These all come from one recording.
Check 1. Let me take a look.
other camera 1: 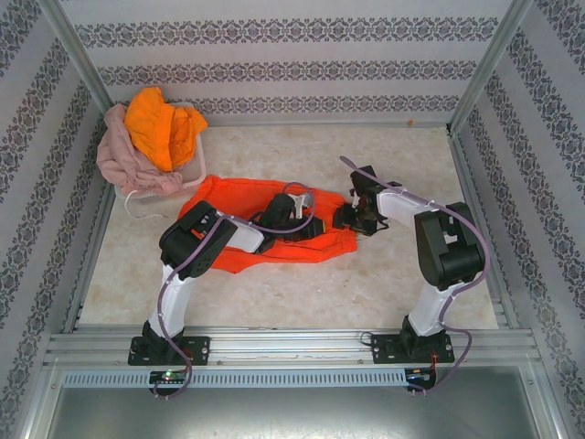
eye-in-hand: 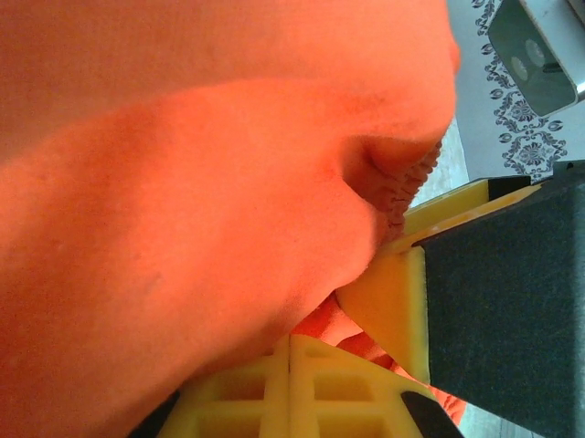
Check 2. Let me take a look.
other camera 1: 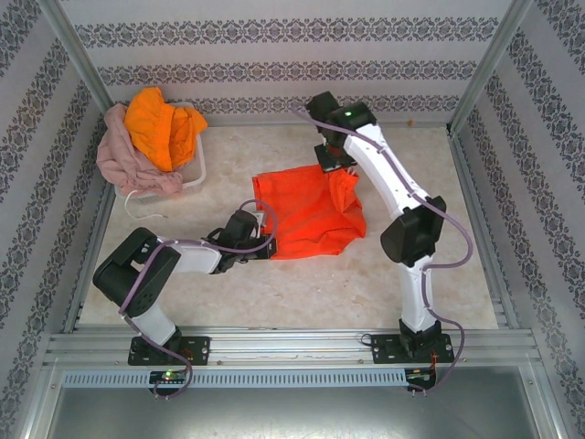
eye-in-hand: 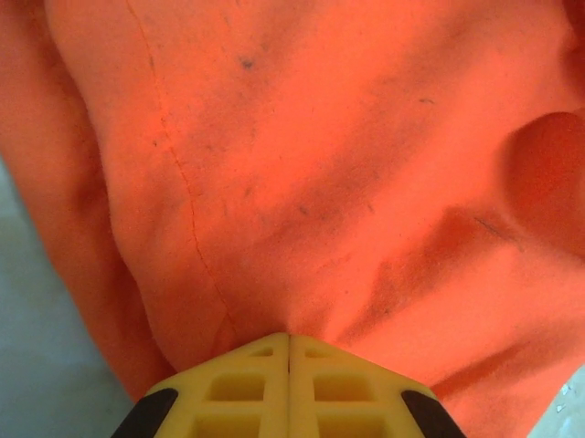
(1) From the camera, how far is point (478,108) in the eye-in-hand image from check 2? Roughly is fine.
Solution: 0.13 m.
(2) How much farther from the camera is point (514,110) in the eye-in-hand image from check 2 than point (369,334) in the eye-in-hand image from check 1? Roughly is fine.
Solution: 0.04 m.
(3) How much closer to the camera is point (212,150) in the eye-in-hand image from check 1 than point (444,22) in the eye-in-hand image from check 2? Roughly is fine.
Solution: 0.07 m.
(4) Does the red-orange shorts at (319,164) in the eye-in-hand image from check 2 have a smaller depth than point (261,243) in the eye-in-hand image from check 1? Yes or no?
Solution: No.
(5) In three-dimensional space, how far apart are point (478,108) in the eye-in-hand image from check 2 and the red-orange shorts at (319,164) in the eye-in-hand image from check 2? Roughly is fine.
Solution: 0.07 m.
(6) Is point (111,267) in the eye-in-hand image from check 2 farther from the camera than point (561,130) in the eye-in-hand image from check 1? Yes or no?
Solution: No.
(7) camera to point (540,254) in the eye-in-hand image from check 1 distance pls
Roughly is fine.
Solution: 0.07 m.
